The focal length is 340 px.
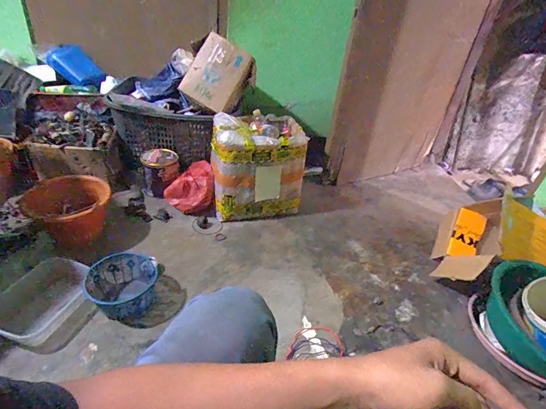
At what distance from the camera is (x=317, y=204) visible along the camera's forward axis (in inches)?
57.19

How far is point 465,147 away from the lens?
197.6 centimetres

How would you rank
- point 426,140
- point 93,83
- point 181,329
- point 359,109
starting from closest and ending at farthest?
point 181,329, point 93,83, point 359,109, point 426,140

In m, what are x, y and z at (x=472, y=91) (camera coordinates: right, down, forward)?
(1.038, -0.588, 1.773)

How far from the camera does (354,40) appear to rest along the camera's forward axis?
1.368m

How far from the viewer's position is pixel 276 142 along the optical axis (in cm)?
118.3

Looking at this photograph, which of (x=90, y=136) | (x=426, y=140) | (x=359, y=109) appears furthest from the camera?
(x=426, y=140)

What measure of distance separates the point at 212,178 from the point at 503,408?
1.089 metres

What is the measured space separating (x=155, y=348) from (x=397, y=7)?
1.509 metres

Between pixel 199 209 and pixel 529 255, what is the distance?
1099 mm

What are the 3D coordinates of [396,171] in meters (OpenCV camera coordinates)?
(0.634, -0.171, 1.758)

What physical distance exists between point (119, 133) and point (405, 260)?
118.2cm

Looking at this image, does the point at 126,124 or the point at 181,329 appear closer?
the point at 181,329

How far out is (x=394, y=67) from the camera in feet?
4.979

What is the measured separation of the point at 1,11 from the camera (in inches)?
37.47

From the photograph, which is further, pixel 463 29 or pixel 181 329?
pixel 463 29

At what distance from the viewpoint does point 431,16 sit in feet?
4.664

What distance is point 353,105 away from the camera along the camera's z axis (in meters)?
1.556

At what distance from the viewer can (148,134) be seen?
53.55 inches

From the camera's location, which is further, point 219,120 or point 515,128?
point 515,128

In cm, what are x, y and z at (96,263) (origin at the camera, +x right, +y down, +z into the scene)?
(-48.8, 16.2, 94.1)

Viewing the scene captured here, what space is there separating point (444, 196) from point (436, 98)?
1.555ft

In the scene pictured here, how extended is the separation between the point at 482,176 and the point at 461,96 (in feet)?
1.986
